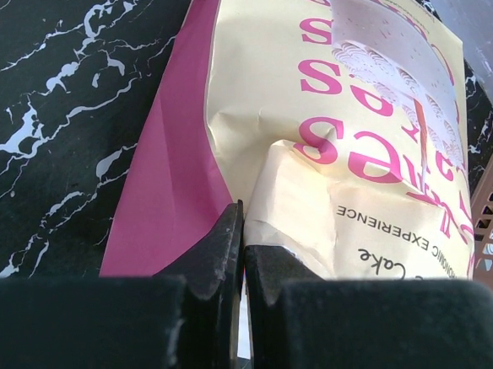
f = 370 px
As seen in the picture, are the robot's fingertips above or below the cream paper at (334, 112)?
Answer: below
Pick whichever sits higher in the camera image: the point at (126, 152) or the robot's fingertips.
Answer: the point at (126, 152)
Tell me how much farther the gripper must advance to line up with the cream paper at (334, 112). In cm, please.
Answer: 2.5 cm
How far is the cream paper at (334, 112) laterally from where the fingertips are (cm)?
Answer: right: 3.5 cm
